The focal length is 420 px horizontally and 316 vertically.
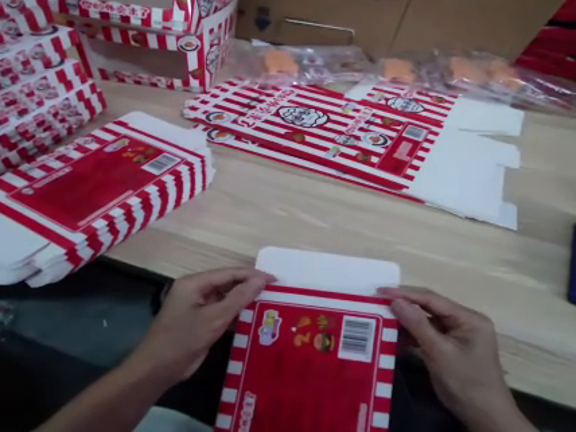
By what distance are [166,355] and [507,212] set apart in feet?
1.478

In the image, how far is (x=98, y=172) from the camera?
0.460 m

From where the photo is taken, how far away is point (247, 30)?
77.7cm

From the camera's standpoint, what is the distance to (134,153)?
48.6 cm

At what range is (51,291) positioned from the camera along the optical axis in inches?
44.20

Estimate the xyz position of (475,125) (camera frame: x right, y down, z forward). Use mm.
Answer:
(297, -193, 664)

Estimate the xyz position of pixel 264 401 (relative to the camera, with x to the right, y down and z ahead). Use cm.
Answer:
(-1.9, 18.7, 36.6)

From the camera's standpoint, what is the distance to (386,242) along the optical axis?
19.63 inches

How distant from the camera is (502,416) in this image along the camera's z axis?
32.9 cm

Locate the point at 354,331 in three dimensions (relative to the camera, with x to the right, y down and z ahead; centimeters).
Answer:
(5.2, 11.9, 36.9)

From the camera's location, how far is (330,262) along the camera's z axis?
395 mm

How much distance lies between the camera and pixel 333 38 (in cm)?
74.3

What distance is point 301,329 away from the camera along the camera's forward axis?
36.8 centimetres

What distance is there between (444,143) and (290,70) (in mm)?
291

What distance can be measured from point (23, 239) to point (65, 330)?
0.837 m
